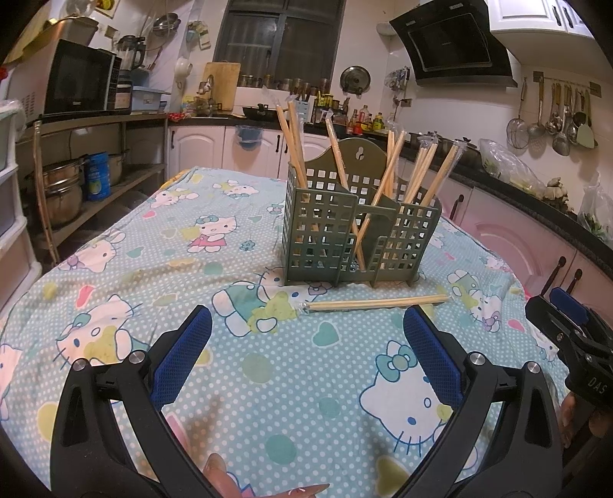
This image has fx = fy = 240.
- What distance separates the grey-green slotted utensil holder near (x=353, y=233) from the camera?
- Roughly 9.8 inches.
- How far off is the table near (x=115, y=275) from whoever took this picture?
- 7.9 inches.
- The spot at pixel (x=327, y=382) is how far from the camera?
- Close to 6.2 inches.
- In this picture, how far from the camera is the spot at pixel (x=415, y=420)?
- About 5.0 inches from the camera.
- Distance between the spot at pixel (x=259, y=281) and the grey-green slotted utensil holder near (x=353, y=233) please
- Roughly 4.4 inches.
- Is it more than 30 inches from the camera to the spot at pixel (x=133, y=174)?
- Yes
